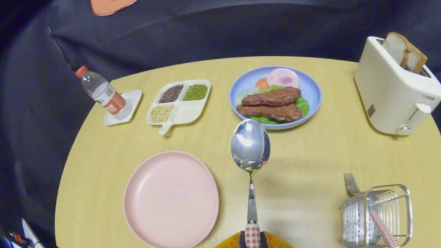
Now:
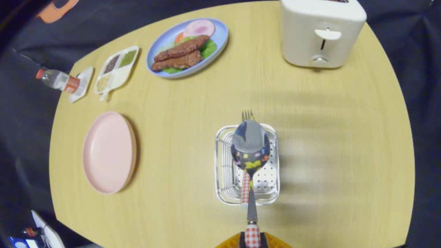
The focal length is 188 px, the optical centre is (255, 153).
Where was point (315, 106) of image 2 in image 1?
[397, 169]
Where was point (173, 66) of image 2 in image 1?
[269, 116]
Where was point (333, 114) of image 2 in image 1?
[409, 175]
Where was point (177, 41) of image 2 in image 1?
[261, 87]
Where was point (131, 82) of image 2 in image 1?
[202, 122]
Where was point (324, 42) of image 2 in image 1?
[414, 113]
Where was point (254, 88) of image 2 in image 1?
[350, 151]
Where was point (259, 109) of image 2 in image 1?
[358, 171]
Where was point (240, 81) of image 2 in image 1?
[337, 142]
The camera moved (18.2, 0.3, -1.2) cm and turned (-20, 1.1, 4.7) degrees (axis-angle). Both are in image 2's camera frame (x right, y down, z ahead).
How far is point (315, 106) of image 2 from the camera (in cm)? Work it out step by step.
Same point in image 1: (397, 169)
Lens distortion: too large to triangulate
Depth by eye ~ 31.5 cm
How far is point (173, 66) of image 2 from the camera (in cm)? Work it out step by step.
Same point in image 1: (269, 116)
Lens distortion: too large to triangulate
Depth by eye ~ 32.7 cm
